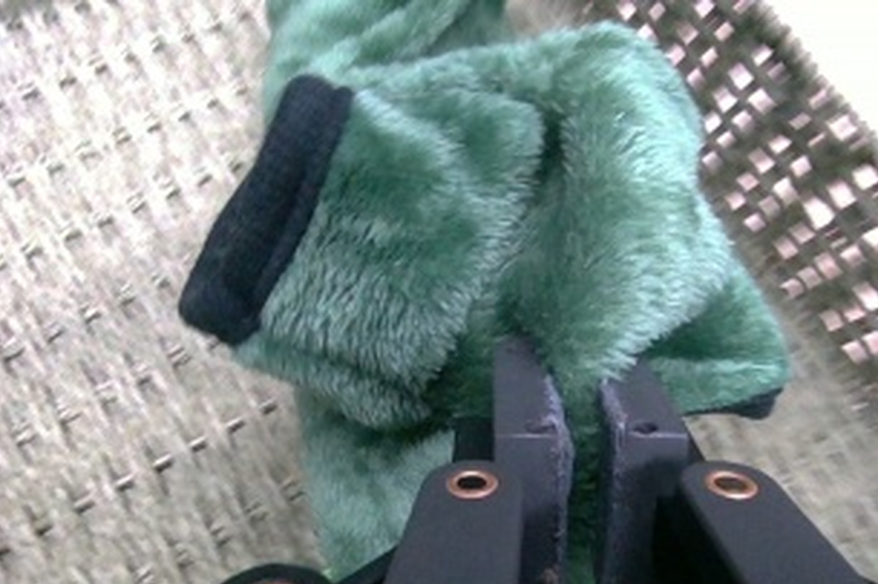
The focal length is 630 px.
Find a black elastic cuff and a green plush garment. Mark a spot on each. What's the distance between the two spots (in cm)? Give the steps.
Black elastic cuff: at (263, 222), depth ≈ 11.0 cm
Green plush garment: at (467, 208), depth ≈ 11.6 cm
Offset across the image ≈ 3.6 cm
Depth offset = 11.6 − 11.0 = 0.6 cm
Distance = √(offset across the image² + depth offset²) = √(3.6² + 0.6²) = 3.6 cm
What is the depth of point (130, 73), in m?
0.202
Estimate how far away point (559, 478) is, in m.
0.081
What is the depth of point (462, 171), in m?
0.116
